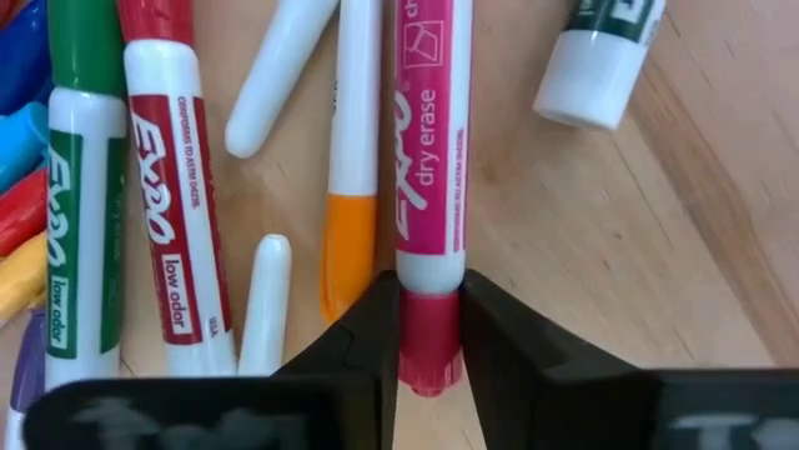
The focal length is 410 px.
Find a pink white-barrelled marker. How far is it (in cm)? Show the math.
Position in the image: (430, 125)
Opposite edges: (396, 198), (465, 198)
Size in pixels = 465 - 396 = 69 px
Actual size ~ 1.5 cm
Depth = focal length * actual size / size in pixels = 410 * 1.5 / 69 = 8.9 cm
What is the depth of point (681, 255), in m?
0.100
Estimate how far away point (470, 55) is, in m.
0.089
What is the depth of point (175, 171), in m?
0.100
